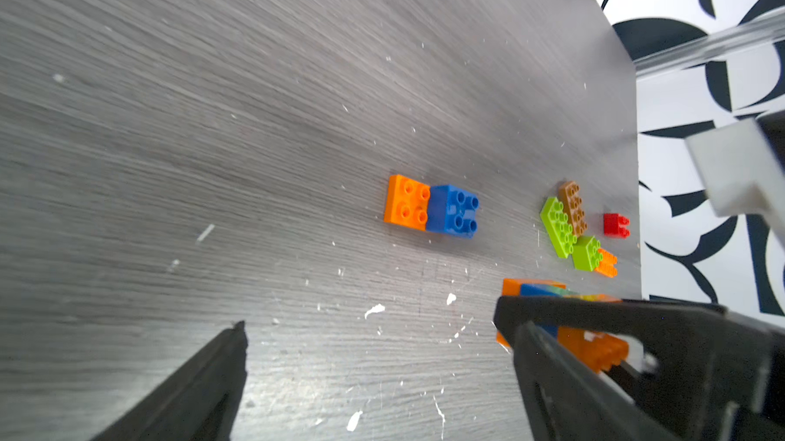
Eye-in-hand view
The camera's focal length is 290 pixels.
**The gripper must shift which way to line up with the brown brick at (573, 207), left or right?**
right

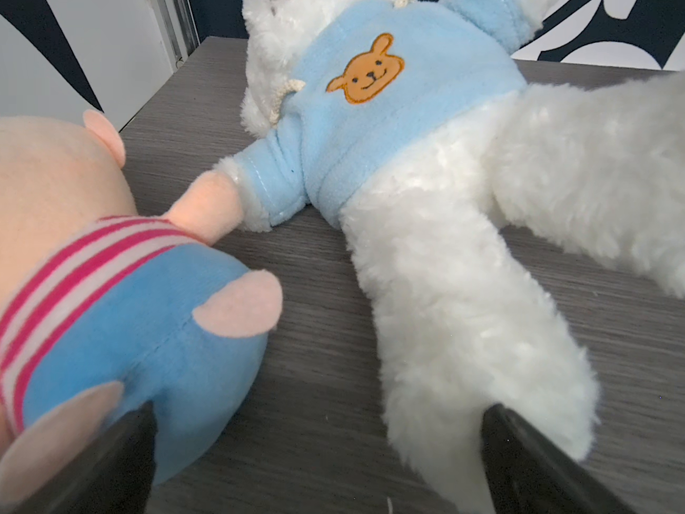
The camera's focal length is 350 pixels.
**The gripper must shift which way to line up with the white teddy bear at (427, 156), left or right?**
right

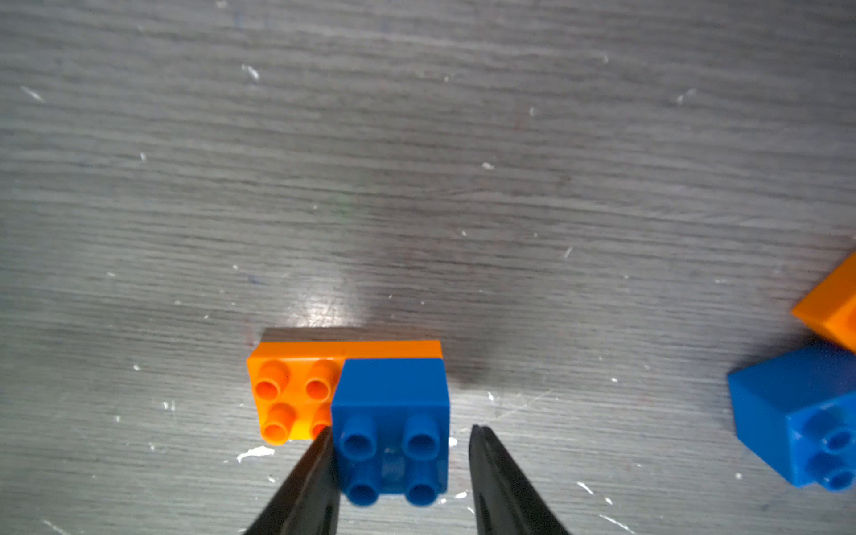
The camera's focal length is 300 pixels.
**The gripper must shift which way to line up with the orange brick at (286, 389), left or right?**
left

